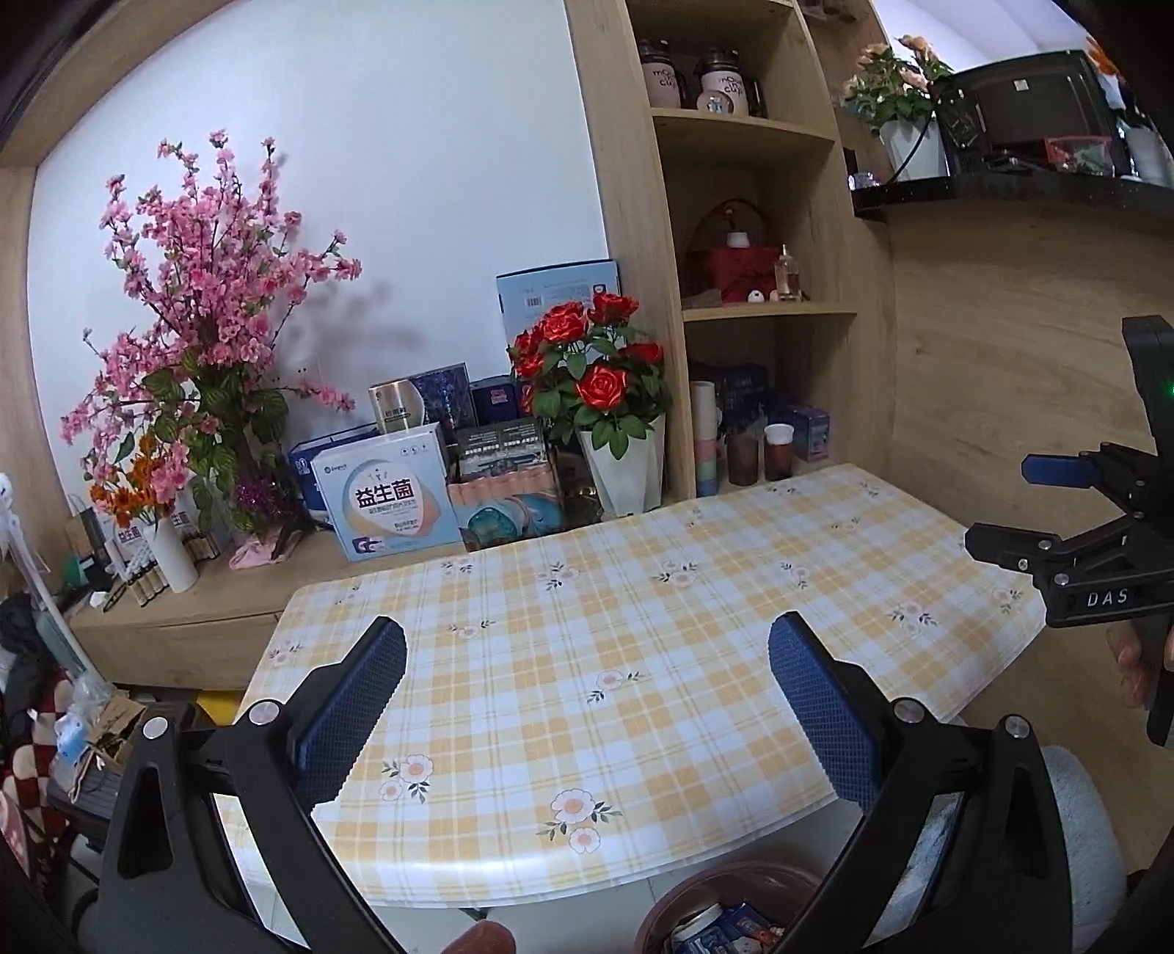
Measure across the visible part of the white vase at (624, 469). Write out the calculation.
Real size ≈ 13.6 cm
Edges: (593, 477), (663, 461)
Size in pixels = sqrt((663 - 593)^2 + (477 - 461)^2) = 72 px
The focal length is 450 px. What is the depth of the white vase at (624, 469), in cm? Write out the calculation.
Distance = focal length * real size / size in pixels = 450 * 13.6 / 72 = 85.0 cm
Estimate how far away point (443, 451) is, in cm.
84.7
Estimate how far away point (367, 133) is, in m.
0.755
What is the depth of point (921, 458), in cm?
79.7
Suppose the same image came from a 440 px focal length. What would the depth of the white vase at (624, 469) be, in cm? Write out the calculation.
Distance = focal length * real size / size in pixels = 440 * 13.6 / 72 = 83.1 cm
